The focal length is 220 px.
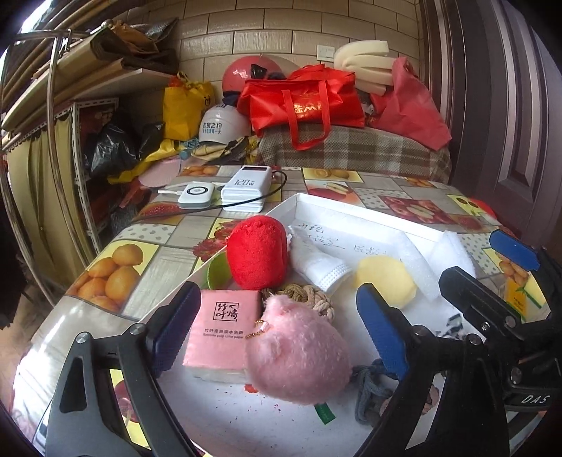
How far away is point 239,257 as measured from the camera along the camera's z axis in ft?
0.550

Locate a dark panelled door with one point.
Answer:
(509, 123)

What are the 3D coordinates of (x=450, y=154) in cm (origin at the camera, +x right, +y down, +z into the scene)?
(72.0, -31.8, 64.6)

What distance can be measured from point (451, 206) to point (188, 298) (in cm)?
59.5

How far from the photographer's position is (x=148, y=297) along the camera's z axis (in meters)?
0.184

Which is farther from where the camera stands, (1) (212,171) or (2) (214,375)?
(1) (212,171)

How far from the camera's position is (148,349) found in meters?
0.061

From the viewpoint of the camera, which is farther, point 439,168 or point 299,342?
point 439,168

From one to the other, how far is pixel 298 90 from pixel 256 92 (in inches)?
5.31

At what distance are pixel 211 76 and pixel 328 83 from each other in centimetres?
60.1

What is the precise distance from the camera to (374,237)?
10.74 inches

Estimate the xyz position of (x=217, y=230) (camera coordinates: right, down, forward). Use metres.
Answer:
(-0.085, -0.002, 0.301)

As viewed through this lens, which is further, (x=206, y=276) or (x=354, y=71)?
(x=354, y=71)

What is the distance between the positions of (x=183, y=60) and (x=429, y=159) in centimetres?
117.7

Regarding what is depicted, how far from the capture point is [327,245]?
10.70 inches

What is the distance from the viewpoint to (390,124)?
24.97 inches

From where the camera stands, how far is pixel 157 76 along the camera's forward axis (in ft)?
1.807

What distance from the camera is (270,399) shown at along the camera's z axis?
11.3 centimetres
